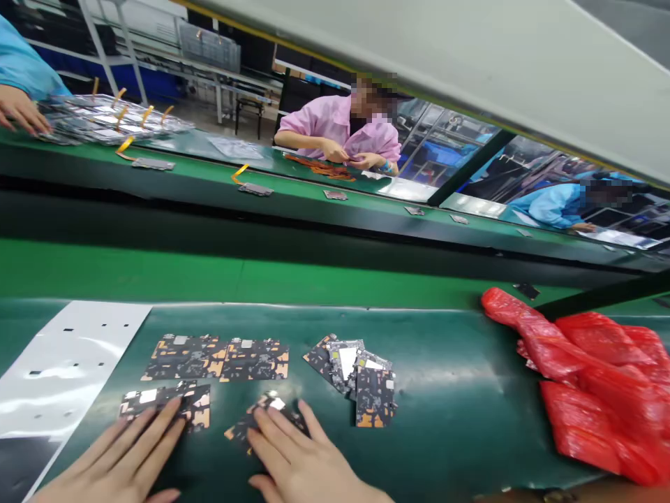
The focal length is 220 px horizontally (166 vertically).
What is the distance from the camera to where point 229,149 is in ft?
2.743

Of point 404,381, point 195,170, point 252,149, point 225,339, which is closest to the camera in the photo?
point 225,339

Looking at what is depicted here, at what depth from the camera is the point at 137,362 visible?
29.2cm

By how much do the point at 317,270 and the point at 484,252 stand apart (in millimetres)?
713

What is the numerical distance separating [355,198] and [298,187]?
9.12 inches

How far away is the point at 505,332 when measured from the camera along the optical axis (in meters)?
0.580

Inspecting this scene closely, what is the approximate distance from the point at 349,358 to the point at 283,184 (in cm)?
70.6

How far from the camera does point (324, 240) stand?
1.994ft

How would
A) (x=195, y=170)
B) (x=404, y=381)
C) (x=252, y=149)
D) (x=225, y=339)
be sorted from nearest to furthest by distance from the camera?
(x=225, y=339), (x=404, y=381), (x=195, y=170), (x=252, y=149)

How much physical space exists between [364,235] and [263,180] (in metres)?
0.430

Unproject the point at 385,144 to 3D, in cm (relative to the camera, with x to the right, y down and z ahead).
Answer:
(23.9, -67.4, 107.0)

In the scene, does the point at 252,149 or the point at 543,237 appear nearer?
the point at 252,149

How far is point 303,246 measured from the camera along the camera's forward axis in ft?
1.875

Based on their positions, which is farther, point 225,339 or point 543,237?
point 543,237

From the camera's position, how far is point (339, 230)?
0.662 meters

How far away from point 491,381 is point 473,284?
33.5 cm

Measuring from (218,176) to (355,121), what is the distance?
0.946 meters

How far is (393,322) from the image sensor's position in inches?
18.59

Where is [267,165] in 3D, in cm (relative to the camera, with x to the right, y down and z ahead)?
(-26.0, -44.1, 85.4)

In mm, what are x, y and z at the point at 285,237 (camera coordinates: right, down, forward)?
(-130, -50, 581)

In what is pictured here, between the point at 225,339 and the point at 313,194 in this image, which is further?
the point at 313,194

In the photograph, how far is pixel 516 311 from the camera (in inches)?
22.54

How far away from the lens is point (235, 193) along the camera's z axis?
66.4 centimetres
